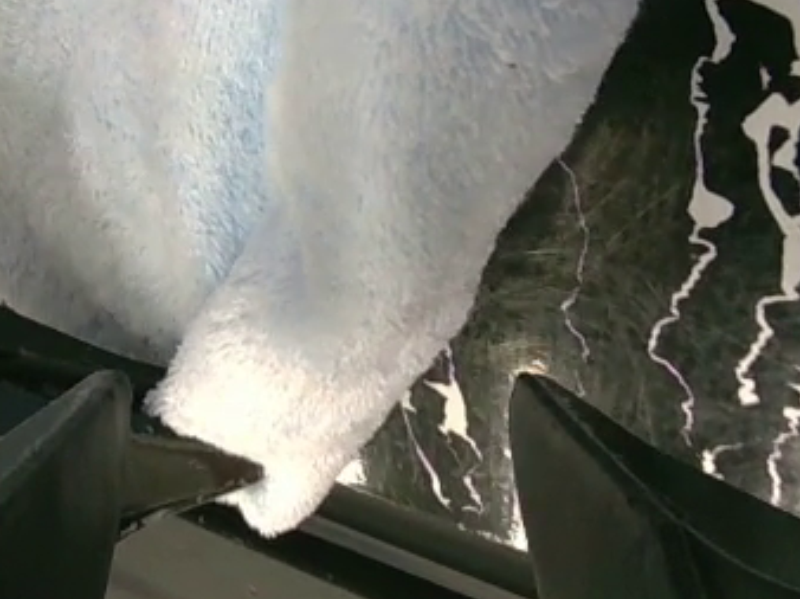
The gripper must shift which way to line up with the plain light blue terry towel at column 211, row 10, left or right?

left

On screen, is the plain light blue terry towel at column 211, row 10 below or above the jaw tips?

above

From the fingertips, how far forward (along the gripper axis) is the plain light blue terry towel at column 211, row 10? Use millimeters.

66 mm

